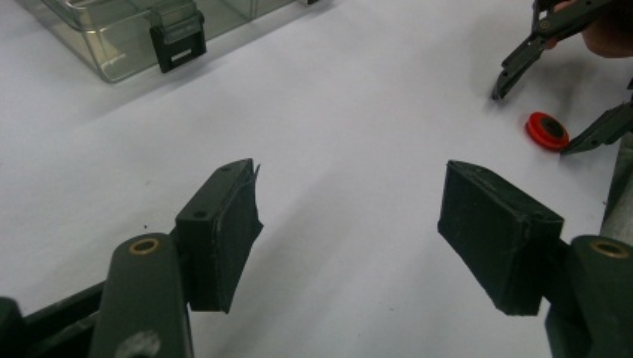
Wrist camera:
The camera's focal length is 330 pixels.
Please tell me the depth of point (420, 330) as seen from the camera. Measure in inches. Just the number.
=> 5
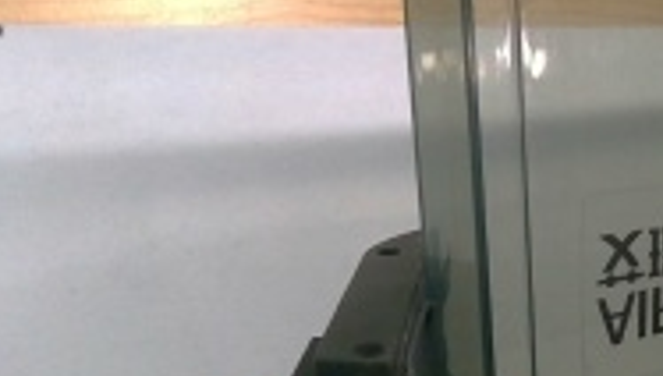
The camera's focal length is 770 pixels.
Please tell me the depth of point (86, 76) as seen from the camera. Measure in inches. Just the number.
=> 6
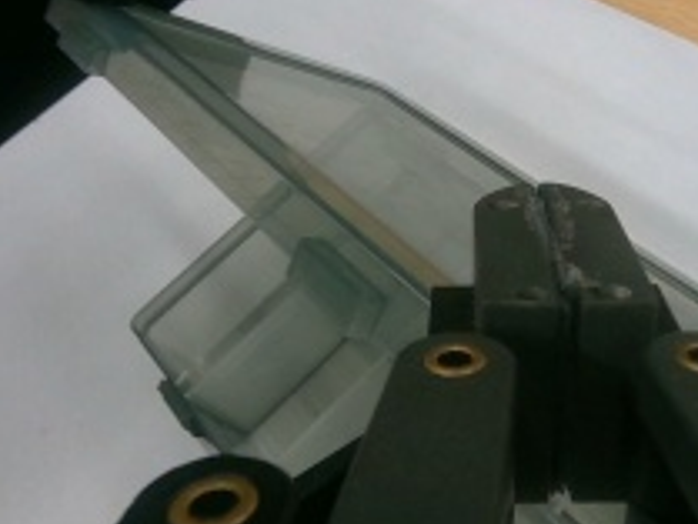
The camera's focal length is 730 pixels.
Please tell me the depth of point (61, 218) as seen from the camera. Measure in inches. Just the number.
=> 17
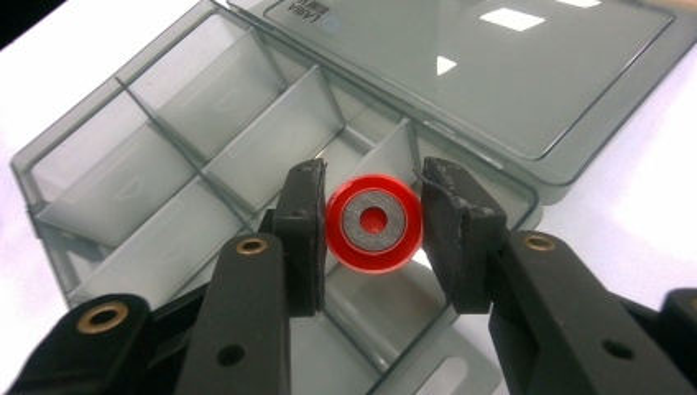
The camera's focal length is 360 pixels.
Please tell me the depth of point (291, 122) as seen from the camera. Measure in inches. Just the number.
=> 6
